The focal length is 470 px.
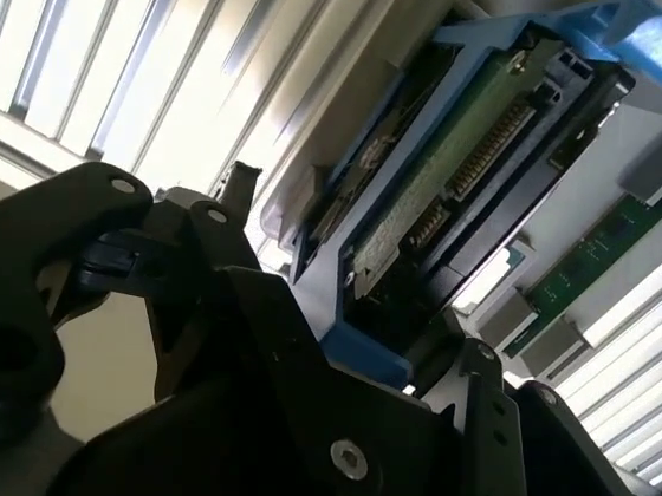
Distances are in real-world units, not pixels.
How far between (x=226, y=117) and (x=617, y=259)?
0.688 ft

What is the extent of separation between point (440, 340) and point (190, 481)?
81mm

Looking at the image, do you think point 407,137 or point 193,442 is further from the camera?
point 407,137

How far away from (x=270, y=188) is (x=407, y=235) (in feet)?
0.54

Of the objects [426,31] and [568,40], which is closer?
[568,40]

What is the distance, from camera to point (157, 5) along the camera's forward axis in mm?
215

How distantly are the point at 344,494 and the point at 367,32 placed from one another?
0.21m

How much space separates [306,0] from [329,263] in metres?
0.14

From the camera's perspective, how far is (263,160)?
0.25 metres

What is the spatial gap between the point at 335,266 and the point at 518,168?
0.175 feet

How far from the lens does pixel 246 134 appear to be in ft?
0.80

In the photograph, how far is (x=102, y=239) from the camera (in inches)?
3.59

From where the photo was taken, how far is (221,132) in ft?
0.80

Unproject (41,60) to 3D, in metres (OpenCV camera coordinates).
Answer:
(-0.144, -0.094, 0.227)

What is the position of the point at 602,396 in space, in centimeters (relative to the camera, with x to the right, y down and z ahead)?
(18.5, 10.1, 32.3)

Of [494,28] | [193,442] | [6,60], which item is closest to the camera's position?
[193,442]

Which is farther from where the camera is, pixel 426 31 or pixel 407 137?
pixel 426 31

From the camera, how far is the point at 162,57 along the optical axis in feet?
0.74

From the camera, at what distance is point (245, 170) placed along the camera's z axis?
0.14 metres

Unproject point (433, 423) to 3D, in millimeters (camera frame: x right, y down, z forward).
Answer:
(19, 33, 89)

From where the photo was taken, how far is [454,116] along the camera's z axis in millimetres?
109

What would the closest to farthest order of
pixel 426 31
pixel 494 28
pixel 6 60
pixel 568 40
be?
pixel 568 40, pixel 494 28, pixel 426 31, pixel 6 60

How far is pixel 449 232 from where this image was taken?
0.10 metres
